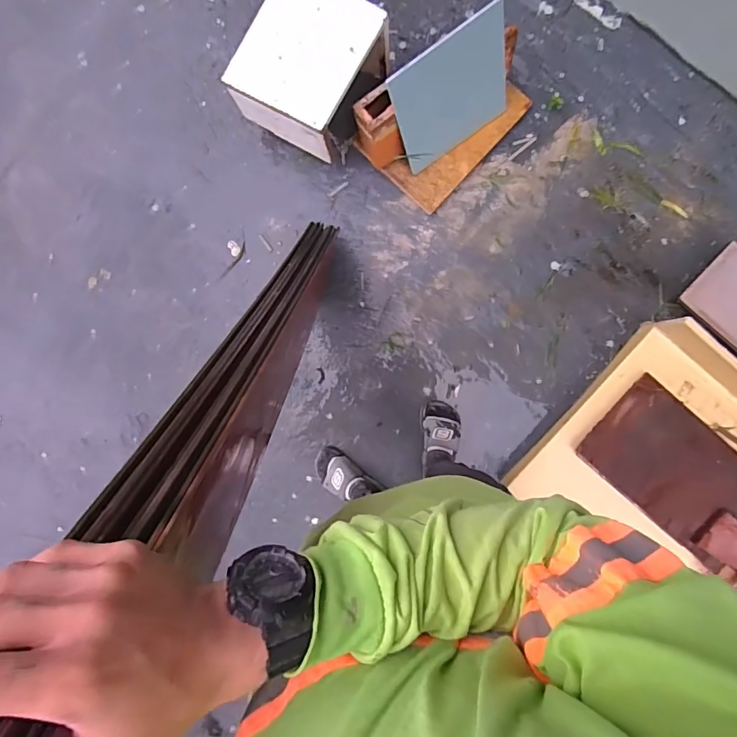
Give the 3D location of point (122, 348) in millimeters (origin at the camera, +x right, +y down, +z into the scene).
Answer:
(-736, -61, 1356)

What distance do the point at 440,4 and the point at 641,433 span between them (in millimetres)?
1265

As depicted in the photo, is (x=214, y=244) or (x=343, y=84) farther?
(x=214, y=244)

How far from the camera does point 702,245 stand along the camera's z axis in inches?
48.99

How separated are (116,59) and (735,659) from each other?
1.702 m

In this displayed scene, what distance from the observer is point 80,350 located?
1.357m

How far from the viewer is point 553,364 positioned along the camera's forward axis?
131.1 centimetres

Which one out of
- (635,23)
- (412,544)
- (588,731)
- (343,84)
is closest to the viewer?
(588,731)

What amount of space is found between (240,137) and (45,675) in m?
1.384

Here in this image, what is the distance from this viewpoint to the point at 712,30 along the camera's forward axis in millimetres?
1174

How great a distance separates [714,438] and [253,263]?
1323 mm

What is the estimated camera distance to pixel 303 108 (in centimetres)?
105.2

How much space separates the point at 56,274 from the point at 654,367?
168.5 cm

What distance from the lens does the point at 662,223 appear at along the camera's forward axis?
1269 mm

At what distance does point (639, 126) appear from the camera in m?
1.250

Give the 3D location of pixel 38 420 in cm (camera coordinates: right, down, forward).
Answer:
(-101.1, 16.0, 138.4)

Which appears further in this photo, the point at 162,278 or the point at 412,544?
the point at 162,278

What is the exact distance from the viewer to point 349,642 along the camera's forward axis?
0.266m

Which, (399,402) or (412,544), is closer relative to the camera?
(412,544)

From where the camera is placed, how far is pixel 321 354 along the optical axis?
133.4cm

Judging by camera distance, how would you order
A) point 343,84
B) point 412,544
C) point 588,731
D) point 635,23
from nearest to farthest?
point 588,731, point 412,544, point 343,84, point 635,23

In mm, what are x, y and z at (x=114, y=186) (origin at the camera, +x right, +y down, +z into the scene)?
(-738, -527, 1305)

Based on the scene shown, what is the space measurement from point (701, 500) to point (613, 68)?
1.166 m
